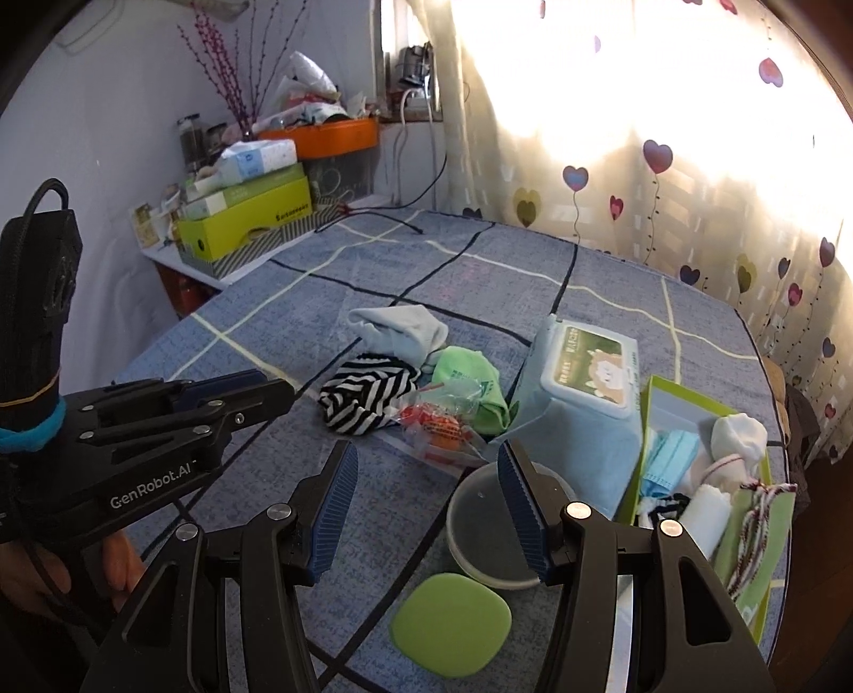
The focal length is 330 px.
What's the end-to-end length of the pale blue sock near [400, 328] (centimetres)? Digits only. 9.2
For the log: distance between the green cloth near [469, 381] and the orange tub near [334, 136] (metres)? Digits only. 0.619
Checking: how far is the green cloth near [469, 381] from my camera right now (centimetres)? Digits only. 25.7
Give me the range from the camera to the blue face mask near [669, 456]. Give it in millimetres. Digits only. 178
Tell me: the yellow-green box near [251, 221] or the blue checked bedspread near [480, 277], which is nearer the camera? blue checked bedspread
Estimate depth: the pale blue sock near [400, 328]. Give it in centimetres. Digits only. 27.1
